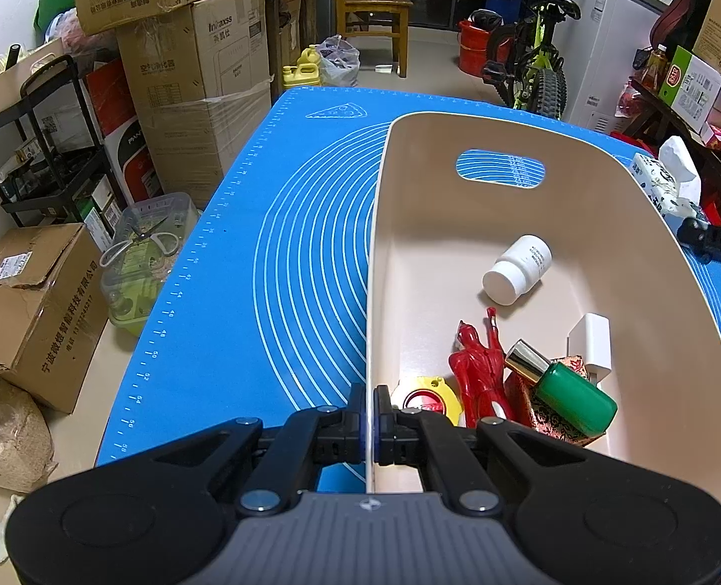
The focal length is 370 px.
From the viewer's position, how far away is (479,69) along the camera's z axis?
5.864ft

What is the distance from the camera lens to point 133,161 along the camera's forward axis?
2.895ft

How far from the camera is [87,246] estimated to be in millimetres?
705

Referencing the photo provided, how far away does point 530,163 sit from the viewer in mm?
439

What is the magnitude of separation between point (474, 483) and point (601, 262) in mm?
292

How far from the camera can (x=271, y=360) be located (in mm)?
262

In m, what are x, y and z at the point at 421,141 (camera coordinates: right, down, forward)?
(0.047, -0.118, 0.272)

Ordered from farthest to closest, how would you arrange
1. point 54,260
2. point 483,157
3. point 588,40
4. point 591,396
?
point 588,40 → point 54,260 → point 483,157 → point 591,396

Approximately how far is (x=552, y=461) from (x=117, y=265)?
87.5 centimetres

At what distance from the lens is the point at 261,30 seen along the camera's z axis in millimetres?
887

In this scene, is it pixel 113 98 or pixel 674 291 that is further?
pixel 113 98

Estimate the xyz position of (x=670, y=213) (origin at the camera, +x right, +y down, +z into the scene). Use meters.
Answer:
(0.377, -0.100, 0.331)

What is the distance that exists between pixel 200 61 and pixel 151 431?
798 mm

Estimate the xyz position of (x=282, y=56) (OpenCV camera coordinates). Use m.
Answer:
(-0.313, -0.936, 1.242)

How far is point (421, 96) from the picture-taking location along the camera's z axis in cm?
54.7

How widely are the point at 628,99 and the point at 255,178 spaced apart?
1.404m

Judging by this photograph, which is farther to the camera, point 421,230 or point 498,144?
point 421,230

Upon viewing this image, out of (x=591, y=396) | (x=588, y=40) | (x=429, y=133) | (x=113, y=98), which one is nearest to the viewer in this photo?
(x=591, y=396)

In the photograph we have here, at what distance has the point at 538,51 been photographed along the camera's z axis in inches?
31.91

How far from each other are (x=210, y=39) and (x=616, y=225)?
0.878 metres

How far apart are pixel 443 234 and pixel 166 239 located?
2.167ft

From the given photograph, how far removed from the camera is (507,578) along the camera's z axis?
38mm

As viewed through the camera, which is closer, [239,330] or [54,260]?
[239,330]
